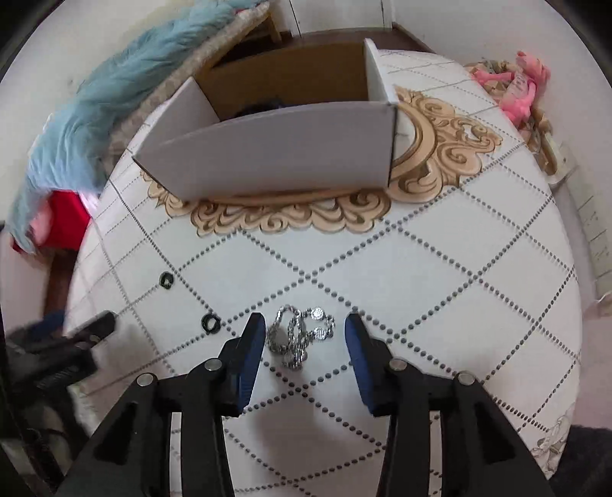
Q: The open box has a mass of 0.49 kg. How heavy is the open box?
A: 0.49 kg
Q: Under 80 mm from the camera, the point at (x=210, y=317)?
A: no
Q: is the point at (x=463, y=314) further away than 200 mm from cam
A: no
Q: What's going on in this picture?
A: A black gripper reaches toward a small silvery chain on a patterned white tabletop, with an open box and two little dark rings nearby.
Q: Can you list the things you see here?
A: An open white box, a silvery chain, two small dark rings, a patterned table, a light blue cloth, a pink toy and black gripper fingers.
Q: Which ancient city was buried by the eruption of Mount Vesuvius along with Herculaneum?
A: Pompeii
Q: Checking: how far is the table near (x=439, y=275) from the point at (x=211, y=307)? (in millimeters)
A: 150
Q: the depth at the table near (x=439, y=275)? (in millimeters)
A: 126
